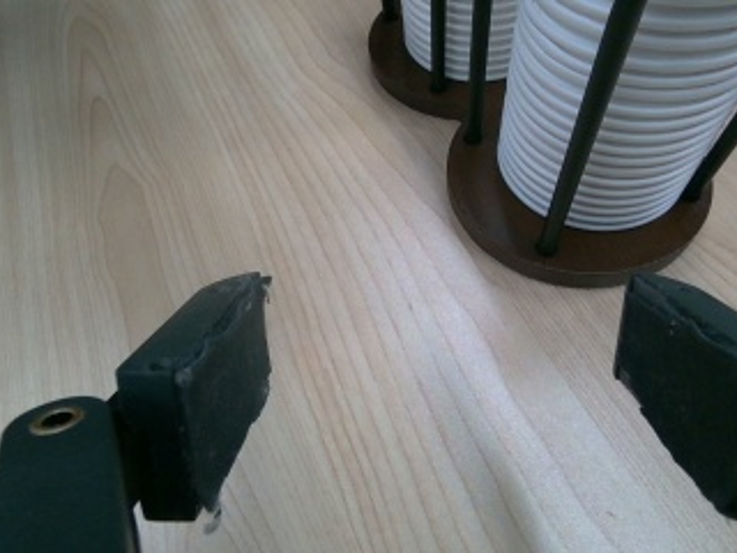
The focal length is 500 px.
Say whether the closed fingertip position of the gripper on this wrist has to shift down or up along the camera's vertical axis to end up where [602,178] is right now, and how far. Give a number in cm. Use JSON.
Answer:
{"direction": "up", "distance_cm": 4.1}

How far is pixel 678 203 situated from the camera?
0.614ft

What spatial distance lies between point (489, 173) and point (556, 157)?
4.2 centimetres

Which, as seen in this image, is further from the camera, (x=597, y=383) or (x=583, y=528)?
(x=597, y=383)

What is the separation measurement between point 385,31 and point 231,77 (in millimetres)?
88

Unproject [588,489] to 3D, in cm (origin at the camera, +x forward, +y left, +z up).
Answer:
(15.2, -6.9, -6.7)

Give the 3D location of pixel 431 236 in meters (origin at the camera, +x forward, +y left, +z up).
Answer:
(0.209, -0.027, 0.017)

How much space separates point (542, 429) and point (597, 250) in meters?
0.070

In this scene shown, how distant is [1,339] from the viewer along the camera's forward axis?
0.210m

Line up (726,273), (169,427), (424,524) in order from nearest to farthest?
1. (169,427)
2. (424,524)
3. (726,273)

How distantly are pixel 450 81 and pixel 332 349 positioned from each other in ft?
0.458

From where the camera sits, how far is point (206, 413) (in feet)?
0.238

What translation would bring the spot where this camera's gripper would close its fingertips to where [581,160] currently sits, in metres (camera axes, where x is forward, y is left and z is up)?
(0.026, -0.044, 0.041)

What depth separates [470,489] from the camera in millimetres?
157

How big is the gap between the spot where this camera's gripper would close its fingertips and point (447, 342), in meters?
0.076

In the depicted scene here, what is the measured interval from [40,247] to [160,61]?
5.12 inches

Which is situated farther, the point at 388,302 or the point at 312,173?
the point at 312,173

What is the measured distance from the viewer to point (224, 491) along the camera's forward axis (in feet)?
0.551

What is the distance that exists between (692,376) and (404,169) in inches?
6.77

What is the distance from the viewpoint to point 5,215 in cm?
24.5

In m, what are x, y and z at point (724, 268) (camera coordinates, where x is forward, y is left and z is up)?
(0.185, -0.139, 0.003)

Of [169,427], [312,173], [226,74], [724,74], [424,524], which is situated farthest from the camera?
[226,74]

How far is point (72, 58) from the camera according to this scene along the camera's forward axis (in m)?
0.305

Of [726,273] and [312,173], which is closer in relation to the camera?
[726,273]

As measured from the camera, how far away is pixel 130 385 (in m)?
0.067

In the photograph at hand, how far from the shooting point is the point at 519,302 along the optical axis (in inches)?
7.41

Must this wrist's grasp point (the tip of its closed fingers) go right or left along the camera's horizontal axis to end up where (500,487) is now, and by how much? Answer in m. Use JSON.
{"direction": "right", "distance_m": 0.026}
